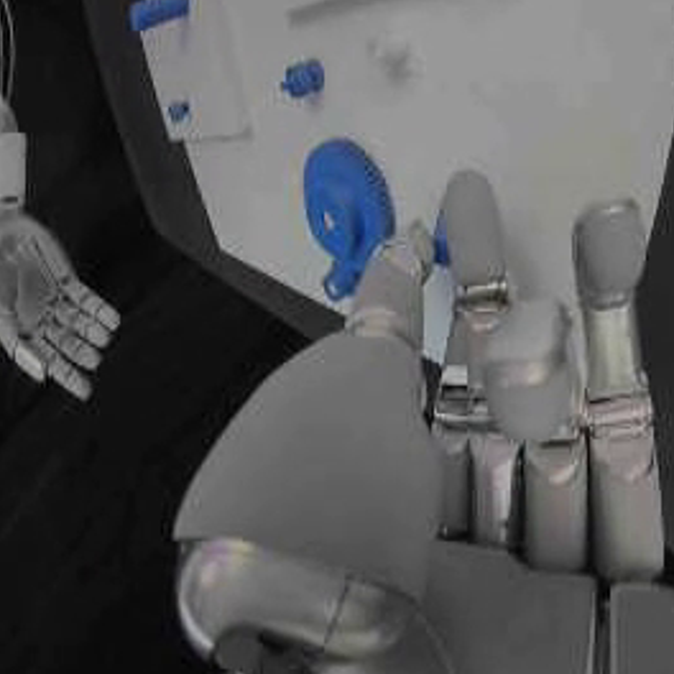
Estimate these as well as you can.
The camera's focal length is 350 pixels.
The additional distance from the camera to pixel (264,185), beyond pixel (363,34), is 4.6 inches.
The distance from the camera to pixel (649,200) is 3.1 inches.
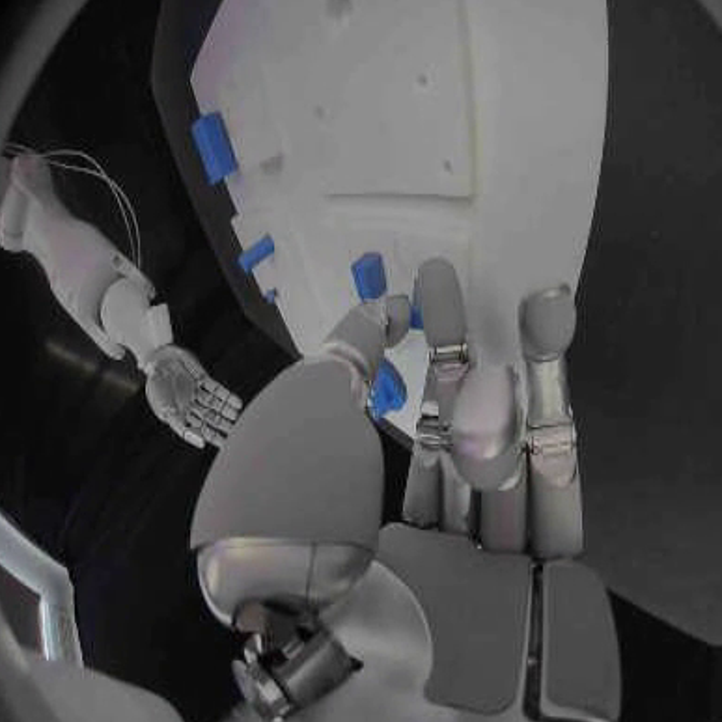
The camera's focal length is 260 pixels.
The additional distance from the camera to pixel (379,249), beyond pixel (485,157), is 2.7 inches.
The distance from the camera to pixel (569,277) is 3.4 inches.
